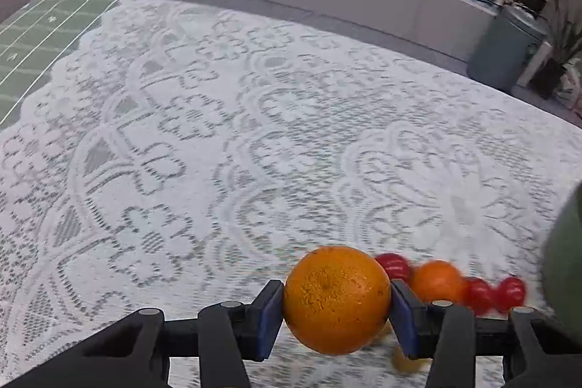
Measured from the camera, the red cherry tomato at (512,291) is 0.285 m away.
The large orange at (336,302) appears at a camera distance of 0.131 m.
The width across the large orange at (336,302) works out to 0.040 m.
